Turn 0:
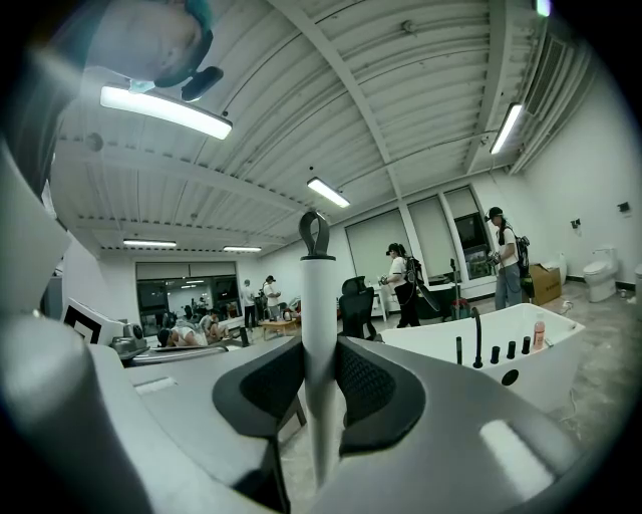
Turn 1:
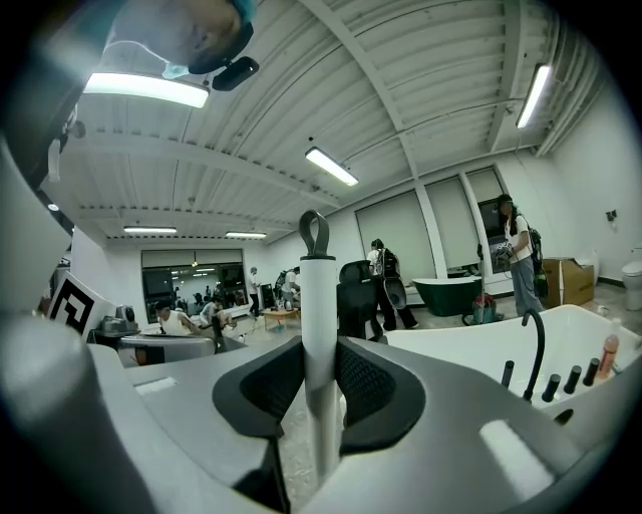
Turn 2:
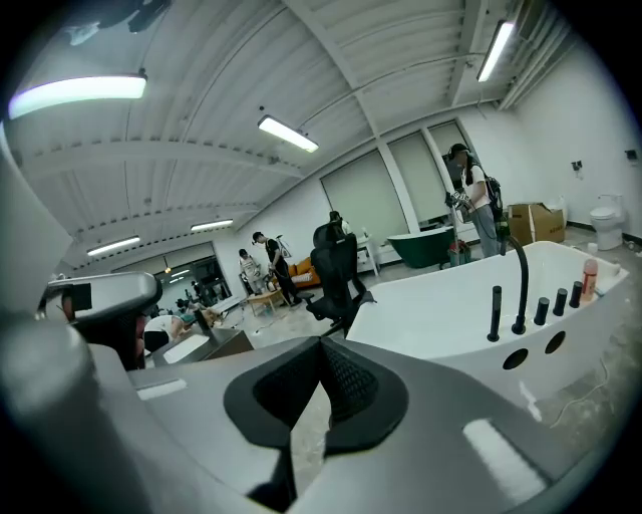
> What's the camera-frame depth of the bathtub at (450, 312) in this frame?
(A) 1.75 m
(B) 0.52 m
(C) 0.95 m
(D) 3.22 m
B
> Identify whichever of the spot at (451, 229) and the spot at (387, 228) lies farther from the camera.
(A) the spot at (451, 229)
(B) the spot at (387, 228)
B
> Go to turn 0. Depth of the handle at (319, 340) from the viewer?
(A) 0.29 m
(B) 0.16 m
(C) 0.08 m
C
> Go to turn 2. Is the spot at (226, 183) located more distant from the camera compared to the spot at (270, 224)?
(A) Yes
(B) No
B
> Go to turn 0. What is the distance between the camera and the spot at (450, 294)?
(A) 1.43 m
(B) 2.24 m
B
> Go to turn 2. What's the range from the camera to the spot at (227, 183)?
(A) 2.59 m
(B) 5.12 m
A
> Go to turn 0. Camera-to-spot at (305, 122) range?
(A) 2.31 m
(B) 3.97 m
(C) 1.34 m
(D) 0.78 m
C
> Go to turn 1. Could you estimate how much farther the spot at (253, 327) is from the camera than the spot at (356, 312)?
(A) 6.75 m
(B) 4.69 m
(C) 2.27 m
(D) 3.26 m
C
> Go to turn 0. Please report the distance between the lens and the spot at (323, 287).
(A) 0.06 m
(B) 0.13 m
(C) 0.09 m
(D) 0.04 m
C
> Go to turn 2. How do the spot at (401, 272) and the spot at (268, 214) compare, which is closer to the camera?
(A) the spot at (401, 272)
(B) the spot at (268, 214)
A
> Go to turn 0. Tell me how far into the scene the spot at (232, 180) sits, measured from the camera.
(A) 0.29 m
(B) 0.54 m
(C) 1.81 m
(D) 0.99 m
C
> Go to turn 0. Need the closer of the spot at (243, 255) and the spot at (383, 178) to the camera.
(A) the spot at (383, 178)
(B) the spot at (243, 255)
A
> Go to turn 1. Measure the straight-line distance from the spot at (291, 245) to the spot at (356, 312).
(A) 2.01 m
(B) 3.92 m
B
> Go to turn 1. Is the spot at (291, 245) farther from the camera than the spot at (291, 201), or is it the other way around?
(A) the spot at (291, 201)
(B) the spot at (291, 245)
B
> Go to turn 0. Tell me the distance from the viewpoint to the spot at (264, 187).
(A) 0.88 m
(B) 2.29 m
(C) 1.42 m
B
